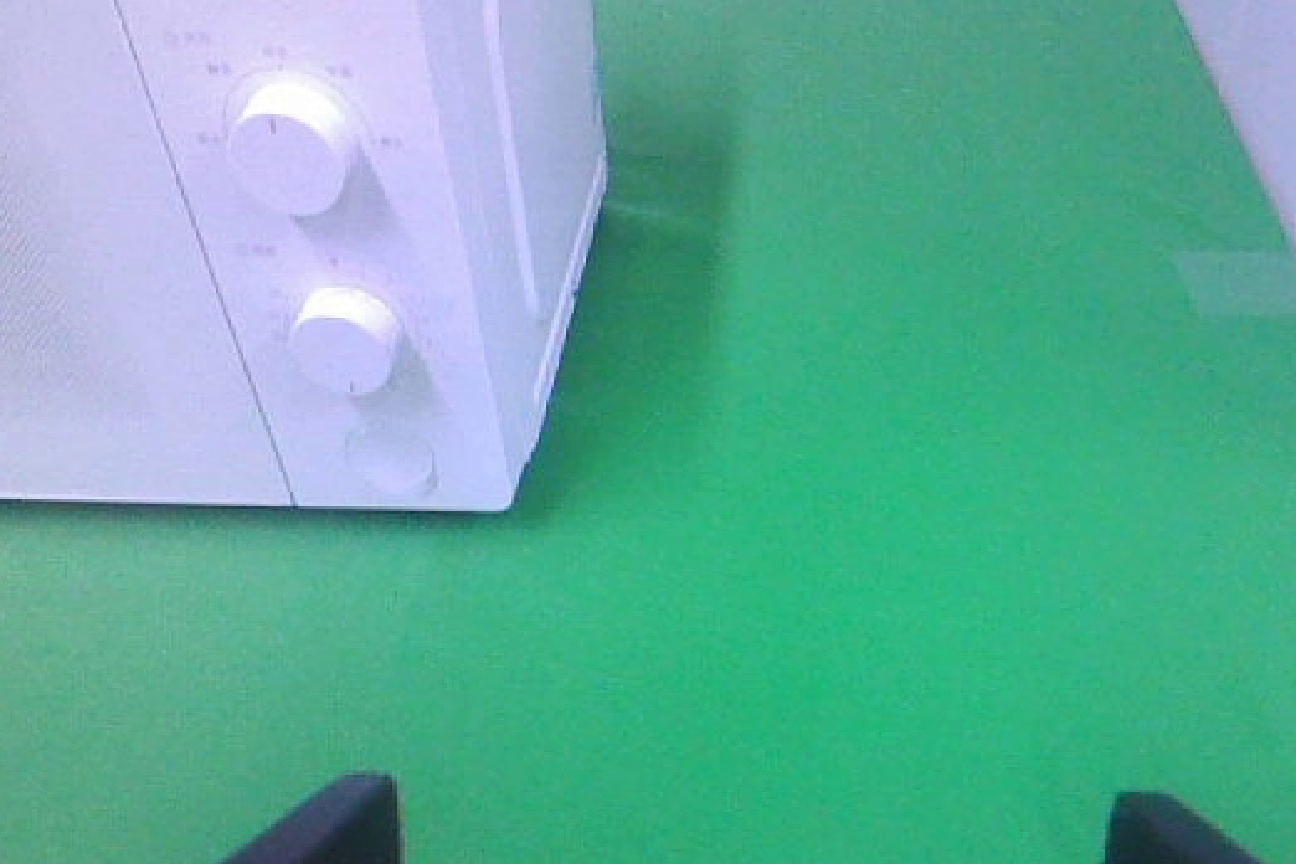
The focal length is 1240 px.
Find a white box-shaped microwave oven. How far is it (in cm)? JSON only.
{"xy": [279, 232], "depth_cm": 42.2}
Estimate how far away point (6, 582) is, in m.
0.504
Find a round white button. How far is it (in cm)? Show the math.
Pixel: (346, 336)
Opposite edges: (327, 385), (364, 293)
Apparent size = √((364 − 327)² + (385 − 293)²) = 99 px
Physical size ≈ 3.6 cm
Distance = focal length × physical size ÷ apparent size = 1240 × 3.6 ÷ 99 = 45.1 cm
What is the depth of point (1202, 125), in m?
0.756
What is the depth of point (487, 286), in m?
0.454
